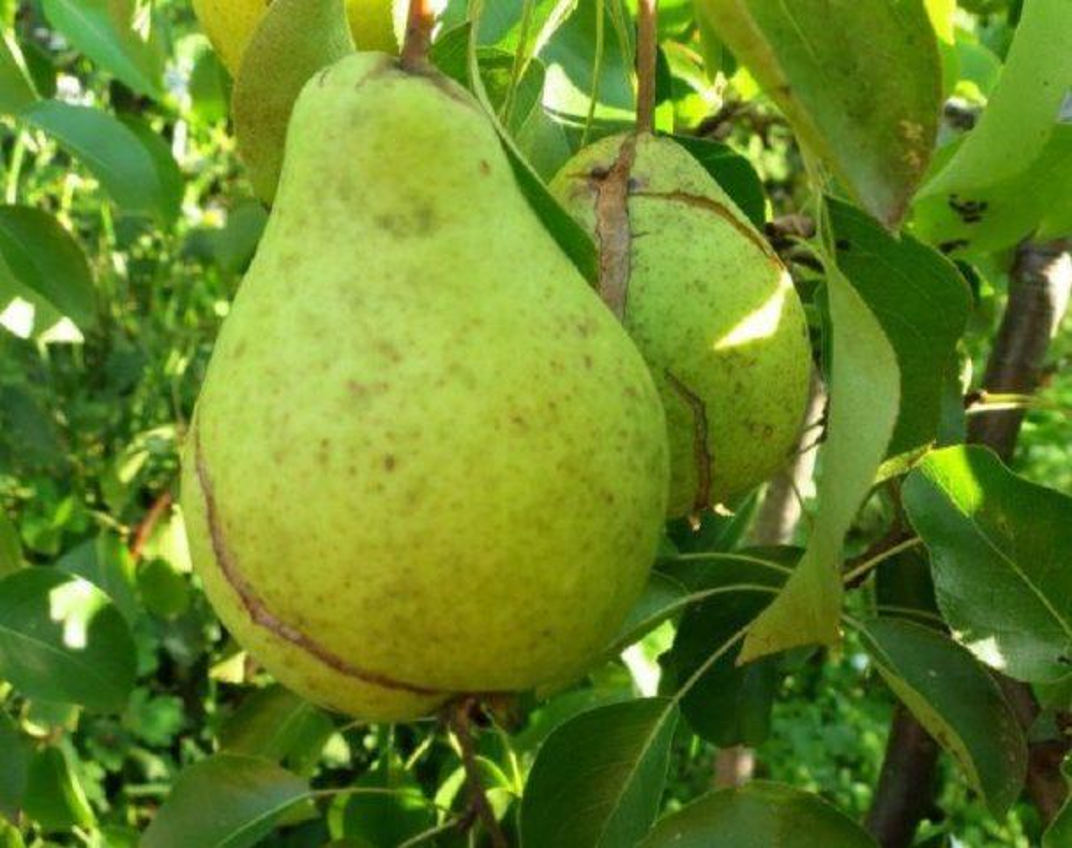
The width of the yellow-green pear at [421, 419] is 2.9 in.
